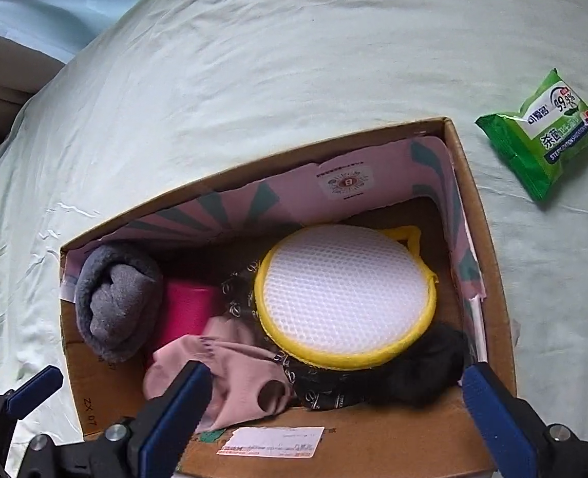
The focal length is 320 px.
<question>Ranking the black cloth at x=429, y=369 and the spot at x=86, y=426 by distance from the camera, which comes out farther?
A: the spot at x=86, y=426
B: the black cloth at x=429, y=369</question>
<answer>A</answer>
<question>the depth at the spot at x=129, y=237?
A: 22 centimeters
B: 12 centimeters</question>
<answer>A</answer>
<question>ok so the spot at x=464, y=330 and the spot at x=186, y=341, which one is further away from the camera in this shot
A: the spot at x=464, y=330
B: the spot at x=186, y=341</question>
<answer>B</answer>
